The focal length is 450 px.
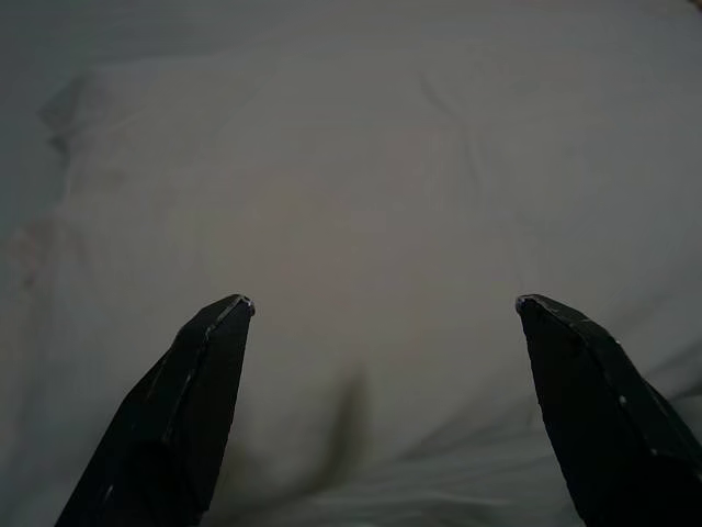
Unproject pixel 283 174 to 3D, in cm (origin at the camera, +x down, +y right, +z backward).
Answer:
(-6.7, -5.2, -32.2)

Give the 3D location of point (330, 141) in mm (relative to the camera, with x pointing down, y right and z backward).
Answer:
(-98, -19, -348)

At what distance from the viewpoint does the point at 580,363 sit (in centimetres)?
8.2

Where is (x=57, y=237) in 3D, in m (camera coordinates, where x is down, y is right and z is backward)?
(-0.020, -0.208, -0.309)

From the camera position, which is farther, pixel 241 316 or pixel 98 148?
pixel 98 148

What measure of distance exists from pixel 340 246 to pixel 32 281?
0.206m

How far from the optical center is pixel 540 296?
0.112 metres

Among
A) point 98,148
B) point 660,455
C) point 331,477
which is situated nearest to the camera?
point 660,455

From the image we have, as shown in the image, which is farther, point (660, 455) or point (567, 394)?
point (567, 394)

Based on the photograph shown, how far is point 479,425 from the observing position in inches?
10.25

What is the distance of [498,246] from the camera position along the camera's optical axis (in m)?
0.302

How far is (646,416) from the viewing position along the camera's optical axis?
0.067m

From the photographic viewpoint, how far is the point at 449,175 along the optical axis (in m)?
0.338

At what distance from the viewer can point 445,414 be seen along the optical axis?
0.259 metres

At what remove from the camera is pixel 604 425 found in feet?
0.241

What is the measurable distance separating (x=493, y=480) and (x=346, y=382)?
0.109m

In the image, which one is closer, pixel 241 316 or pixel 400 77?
pixel 241 316

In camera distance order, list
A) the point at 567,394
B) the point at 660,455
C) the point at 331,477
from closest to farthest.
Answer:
the point at 660,455 < the point at 567,394 < the point at 331,477

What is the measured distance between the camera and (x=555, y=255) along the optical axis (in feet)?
0.994

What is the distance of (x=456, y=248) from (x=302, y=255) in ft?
0.338

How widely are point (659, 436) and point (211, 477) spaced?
72 mm

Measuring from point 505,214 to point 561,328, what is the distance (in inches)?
9.51

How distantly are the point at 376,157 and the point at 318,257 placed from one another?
10.8 centimetres
